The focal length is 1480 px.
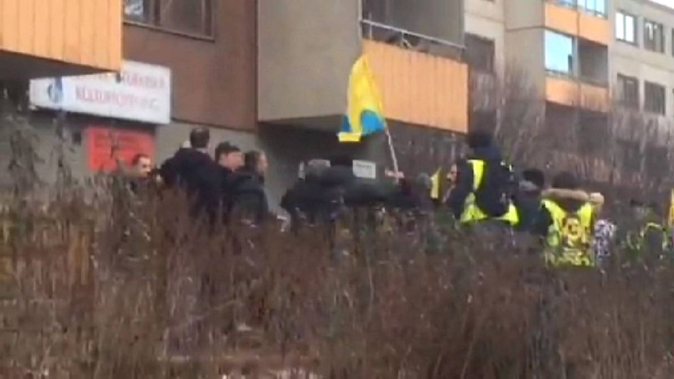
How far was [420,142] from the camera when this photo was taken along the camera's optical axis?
29.6 meters

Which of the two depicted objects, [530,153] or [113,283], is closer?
[113,283]

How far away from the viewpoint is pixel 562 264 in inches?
373

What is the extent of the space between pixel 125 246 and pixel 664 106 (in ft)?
205

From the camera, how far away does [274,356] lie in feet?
24.7

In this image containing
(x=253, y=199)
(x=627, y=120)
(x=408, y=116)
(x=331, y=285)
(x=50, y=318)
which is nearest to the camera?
(x=50, y=318)

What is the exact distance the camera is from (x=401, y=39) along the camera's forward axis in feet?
67.3

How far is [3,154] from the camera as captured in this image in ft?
31.3

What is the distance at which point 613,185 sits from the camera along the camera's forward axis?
1441 inches

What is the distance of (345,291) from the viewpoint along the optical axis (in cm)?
807

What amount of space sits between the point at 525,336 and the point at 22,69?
796 centimetres

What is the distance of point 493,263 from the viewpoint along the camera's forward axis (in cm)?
882

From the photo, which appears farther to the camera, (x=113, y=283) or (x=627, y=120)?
(x=627, y=120)

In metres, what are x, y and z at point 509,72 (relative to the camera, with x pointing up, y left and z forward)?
(3.44, -5.08, 43.41)

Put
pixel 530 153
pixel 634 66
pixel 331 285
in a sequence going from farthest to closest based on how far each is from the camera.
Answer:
pixel 634 66 > pixel 530 153 > pixel 331 285

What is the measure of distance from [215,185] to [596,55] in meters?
51.1

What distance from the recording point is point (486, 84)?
40812 millimetres

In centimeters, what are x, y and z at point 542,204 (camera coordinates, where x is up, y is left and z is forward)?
(-12, -167, 1202)

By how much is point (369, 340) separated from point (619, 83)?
5662 cm

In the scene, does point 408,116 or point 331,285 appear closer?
point 331,285

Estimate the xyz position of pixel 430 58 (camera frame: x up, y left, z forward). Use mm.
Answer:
(1806, -1284, 20312)

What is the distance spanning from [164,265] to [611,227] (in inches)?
204

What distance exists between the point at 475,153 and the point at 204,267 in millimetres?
4889
